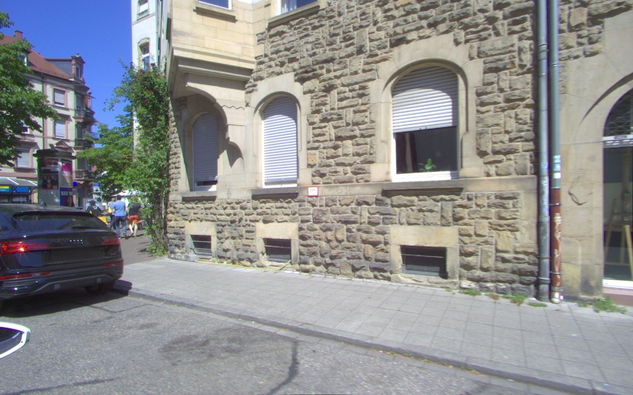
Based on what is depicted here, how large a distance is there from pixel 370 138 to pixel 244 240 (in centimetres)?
376

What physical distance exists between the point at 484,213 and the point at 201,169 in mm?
6982

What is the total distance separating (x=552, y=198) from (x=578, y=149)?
76cm

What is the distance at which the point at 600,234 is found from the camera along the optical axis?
4603 millimetres

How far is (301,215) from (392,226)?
1.99 m

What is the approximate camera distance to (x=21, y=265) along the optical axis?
4.49 m

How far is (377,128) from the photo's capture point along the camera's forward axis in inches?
242

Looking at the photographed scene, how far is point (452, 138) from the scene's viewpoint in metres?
11.9

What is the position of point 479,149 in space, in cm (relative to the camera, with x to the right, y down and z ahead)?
(265, -84, 528)

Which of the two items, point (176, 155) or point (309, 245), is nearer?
point (309, 245)

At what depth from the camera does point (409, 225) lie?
19.0ft

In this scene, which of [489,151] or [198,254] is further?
[198,254]

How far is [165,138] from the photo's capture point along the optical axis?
9.57m

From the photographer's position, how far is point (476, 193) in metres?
5.26

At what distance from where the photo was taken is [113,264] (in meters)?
5.52

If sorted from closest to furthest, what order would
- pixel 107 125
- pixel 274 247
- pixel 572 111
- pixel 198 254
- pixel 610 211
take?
pixel 572 111 → pixel 610 211 → pixel 274 247 → pixel 198 254 → pixel 107 125

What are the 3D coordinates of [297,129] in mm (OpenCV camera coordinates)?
(-433, -1613, 7287)

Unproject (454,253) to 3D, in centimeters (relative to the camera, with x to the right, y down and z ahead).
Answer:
(231, 81, 543)

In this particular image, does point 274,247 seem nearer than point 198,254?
Yes

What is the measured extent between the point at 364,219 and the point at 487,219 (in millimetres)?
2084

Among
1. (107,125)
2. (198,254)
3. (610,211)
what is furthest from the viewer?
(107,125)

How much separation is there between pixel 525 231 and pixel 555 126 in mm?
1542

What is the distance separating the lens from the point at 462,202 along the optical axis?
537 cm
